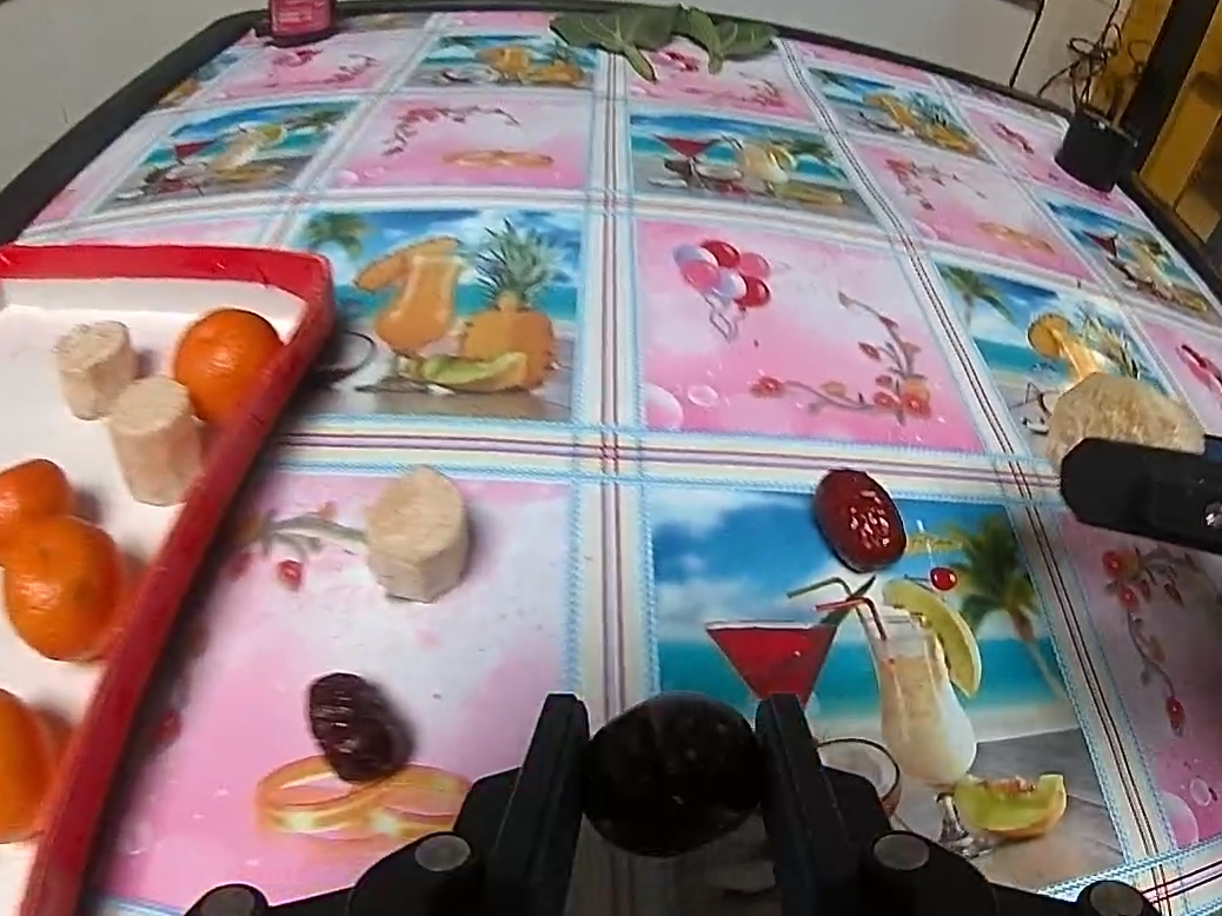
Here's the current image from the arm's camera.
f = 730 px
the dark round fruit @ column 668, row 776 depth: 10.4cm.
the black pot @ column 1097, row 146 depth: 45.8cm.
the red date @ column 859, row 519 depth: 19.5cm.
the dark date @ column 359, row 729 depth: 13.9cm.
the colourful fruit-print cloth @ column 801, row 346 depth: 26.2cm.
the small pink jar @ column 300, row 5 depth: 40.3cm.
